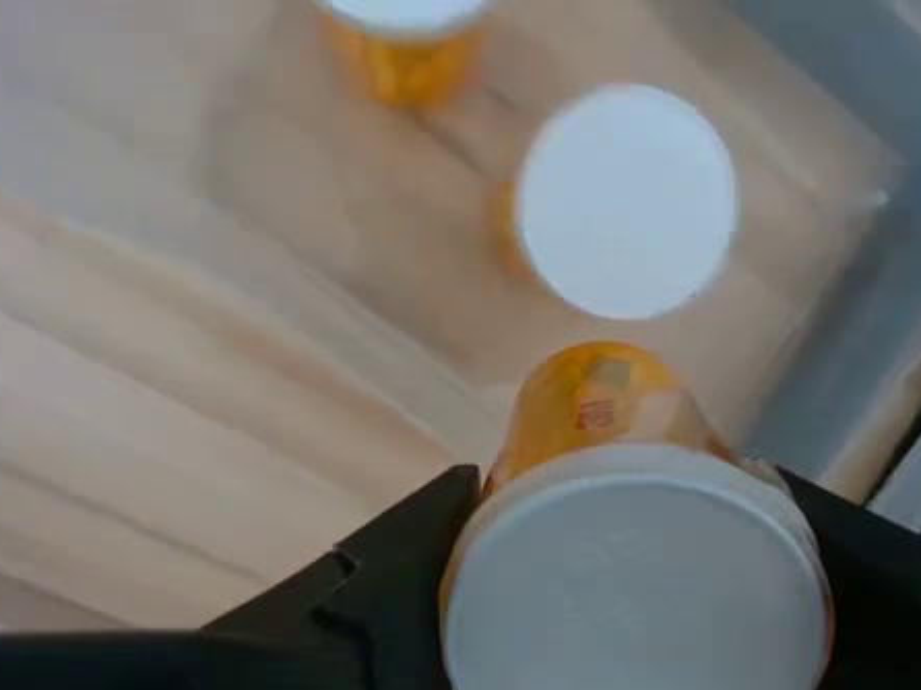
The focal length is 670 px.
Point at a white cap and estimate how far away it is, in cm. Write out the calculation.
Position in the image: (630, 600)
Edges: (447, 593), (827, 593)
Span in pixels = 827 - 447 = 380 px
Real span ≈ 4.1 cm
Distance from the camera = focal length · real span / span in pixels = 670 · 4.1 / 380 = 7.2 cm
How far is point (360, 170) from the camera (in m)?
0.185
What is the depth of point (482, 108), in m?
0.190
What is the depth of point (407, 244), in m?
0.191
